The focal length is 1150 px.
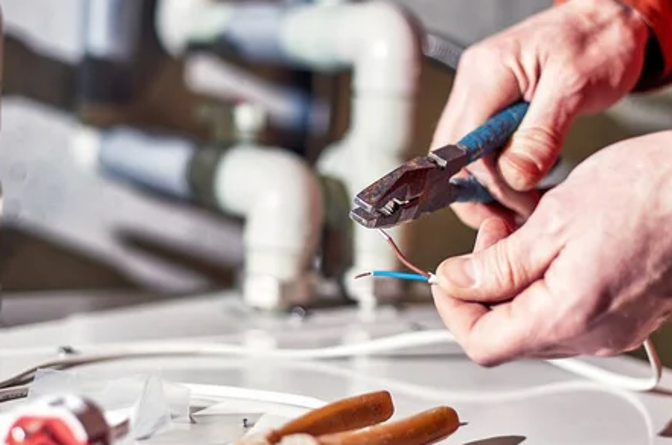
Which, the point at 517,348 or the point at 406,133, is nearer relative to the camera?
the point at 517,348

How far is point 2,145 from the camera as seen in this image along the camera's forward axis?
101 centimetres

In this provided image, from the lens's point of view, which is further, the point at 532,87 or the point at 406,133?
the point at 406,133

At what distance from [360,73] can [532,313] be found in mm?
443

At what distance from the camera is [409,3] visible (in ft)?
3.78

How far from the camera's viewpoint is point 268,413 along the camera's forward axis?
61 cm

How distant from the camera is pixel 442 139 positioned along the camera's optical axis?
2.33 feet

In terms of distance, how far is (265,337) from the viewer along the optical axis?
83 centimetres

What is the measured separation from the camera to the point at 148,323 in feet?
2.91

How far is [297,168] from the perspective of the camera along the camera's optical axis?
2.95ft

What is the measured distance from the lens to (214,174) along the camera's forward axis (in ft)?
3.16

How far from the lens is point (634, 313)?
20.8 inches

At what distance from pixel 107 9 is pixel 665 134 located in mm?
617

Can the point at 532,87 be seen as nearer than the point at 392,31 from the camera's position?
Yes

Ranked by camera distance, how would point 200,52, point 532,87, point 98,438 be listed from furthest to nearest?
point 200,52
point 532,87
point 98,438

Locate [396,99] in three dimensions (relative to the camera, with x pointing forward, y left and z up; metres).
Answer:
(0.91, -0.05, 0.10)

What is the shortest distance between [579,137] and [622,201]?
55cm

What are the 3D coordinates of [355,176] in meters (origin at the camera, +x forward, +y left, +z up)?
(0.94, -0.02, 0.04)

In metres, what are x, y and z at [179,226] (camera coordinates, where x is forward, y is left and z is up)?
(1.11, 0.15, 0.00)

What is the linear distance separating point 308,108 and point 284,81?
4cm

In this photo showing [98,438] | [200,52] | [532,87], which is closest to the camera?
[98,438]

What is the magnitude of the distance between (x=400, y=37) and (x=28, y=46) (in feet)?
1.11

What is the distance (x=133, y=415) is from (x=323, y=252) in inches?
22.0
